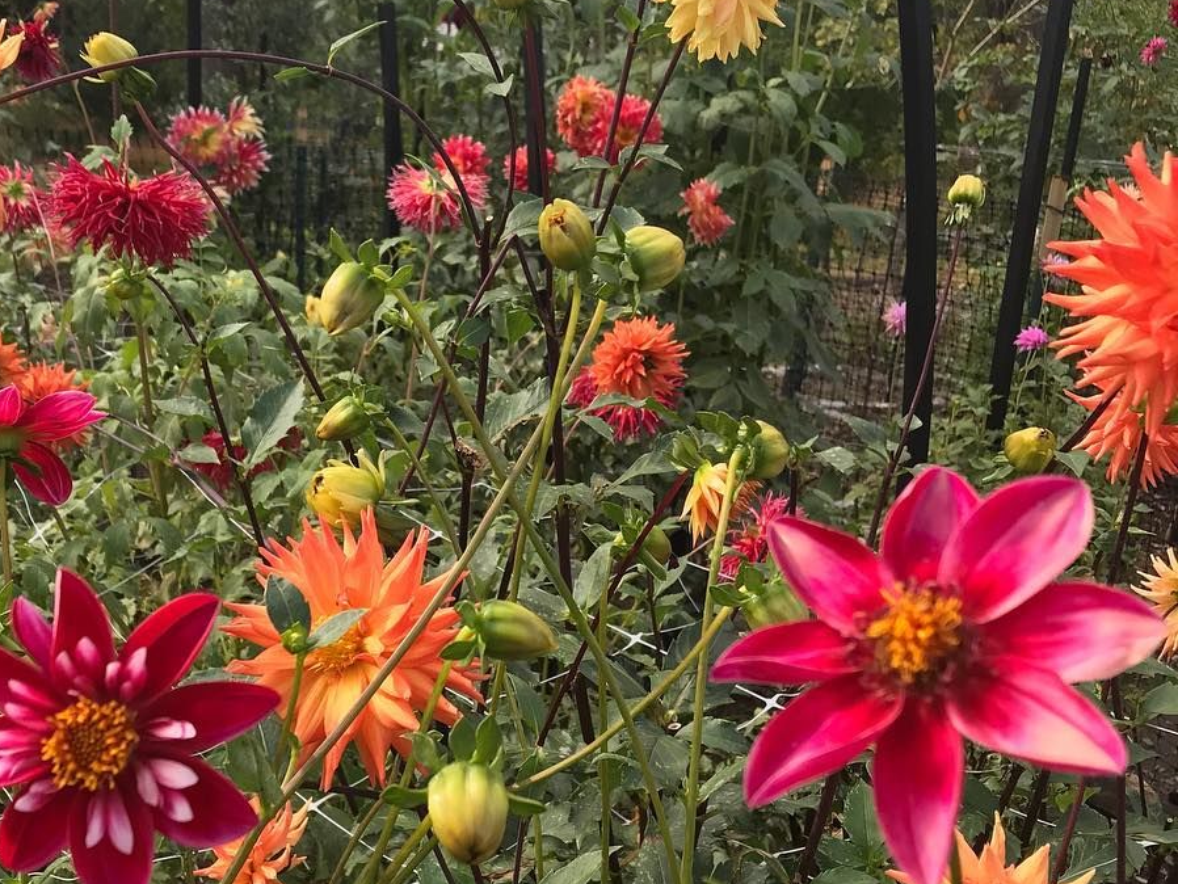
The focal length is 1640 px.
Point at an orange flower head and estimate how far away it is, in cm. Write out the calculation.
Location: (358, 645)
Edges: (322, 523), (383, 782)
Size in the image = √((383 − 322)² + (782 − 523)²) = 266 px
Real size ≈ 9.7 cm
Distance from the camera = focal length × real size / size in the image = 1640 × 9.7 / 266 = 59.8 cm
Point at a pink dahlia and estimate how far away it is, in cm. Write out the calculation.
Location: (941, 651)
Edges: (745, 769), (1123, 590)
Size in the image = √((1123 − 745)² + (769 − 590)²) = 418 px
Real size ≈ 11.8 cm
Distance from the camera = focal length × real size / size in the image = 1640 × 11.8 / 418 = 46.3 cm
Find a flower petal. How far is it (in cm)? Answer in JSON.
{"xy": [918, 790], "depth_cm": 45.1}
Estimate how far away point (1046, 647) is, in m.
0.452
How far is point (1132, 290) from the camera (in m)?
0.566
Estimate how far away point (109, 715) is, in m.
0.509
